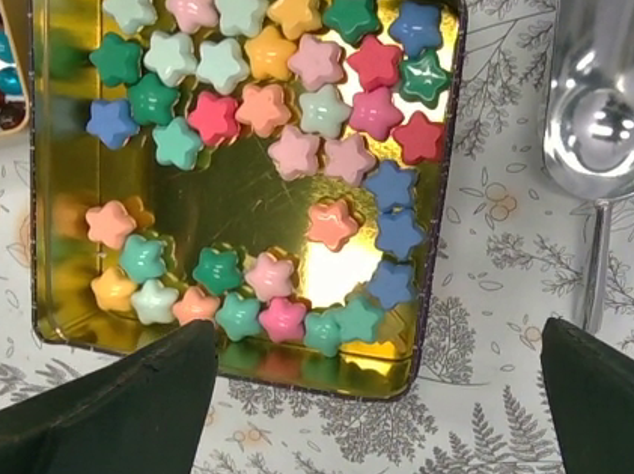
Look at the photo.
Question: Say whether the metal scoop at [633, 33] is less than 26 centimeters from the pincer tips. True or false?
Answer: True

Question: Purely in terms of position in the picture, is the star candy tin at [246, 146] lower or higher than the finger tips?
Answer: Higher

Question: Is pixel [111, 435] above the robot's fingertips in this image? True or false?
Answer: False

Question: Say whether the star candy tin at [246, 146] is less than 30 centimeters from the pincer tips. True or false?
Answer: True

